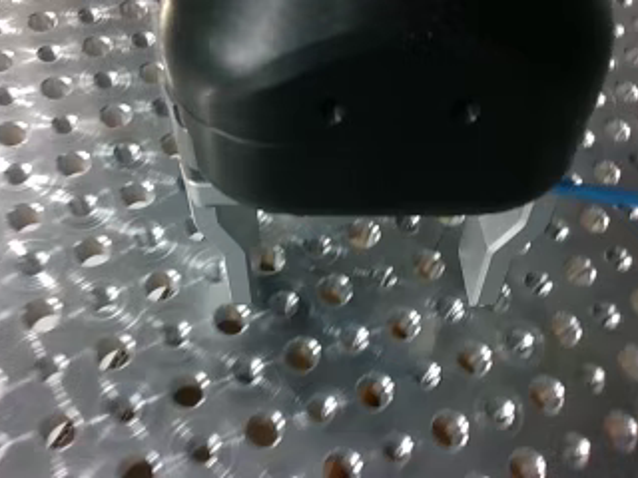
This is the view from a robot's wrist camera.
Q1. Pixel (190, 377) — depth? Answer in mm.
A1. 144 mm.

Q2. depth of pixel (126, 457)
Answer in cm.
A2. Pixel (126, 457) sits about 13.3 cm away.

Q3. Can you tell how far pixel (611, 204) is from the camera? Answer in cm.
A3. Approximately 18.9 cm.

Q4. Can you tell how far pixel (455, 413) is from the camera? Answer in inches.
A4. I'd say 5.8 in.

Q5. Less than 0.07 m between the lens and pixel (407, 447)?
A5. no

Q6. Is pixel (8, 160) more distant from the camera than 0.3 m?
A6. no

